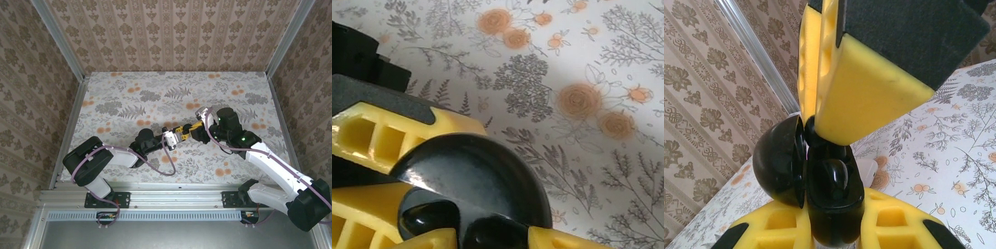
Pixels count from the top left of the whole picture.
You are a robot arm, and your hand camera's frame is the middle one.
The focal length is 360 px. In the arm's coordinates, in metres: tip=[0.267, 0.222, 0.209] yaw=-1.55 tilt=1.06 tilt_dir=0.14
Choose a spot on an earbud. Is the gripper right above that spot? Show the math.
Earbud: pixel (490, 241)
Where the gripper would land: (492, 244)
Offset right in the picture ≈ 0.000 m
Offset up in the picture ≈ 0.000 m
Picture right, in the arm's axes = (cos(yaw), sin(yaw)) = (cos(-1.55), sin(-1.55)) = (0.021, -1.000)
Picture up, in the arm's axes = (-sin(yaw), cos(yaw)) = (1.000, 0.021)
Move = offset right × picture right + offset up × picture up = 0.000 × (0.021, -1.000) + 0.000 × (1.000, 0.021) = (0.000, 0.000) m
New position = tip + move = (0.267, 0.222) + (0.000, 0.000) = (0.267, 0.222) m
Distance to move = √(0.000² + 0.000²) = 0.000 m
Lined up (within 0.02 m)? 0.000 < 0.02, so yes
